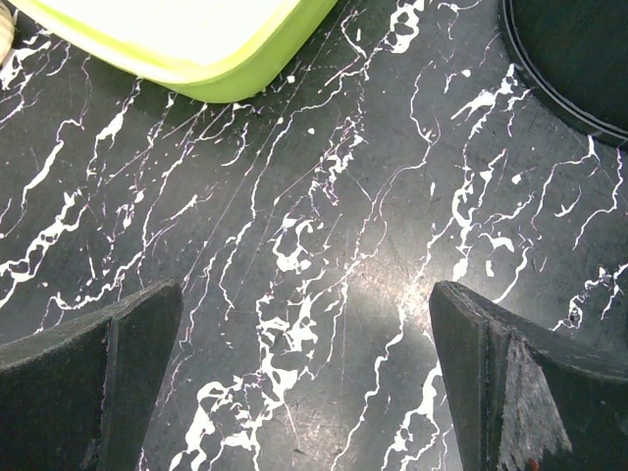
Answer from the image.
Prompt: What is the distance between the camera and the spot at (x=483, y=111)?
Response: 312 millimetres from the camera.

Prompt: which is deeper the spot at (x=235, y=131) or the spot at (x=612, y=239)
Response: My answer is the spot at (x=235, y=131).

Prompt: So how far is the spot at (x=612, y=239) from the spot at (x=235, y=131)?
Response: Estimated: 286 millimetres.

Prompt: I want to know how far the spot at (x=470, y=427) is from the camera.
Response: Estimated at 110 millimetres.

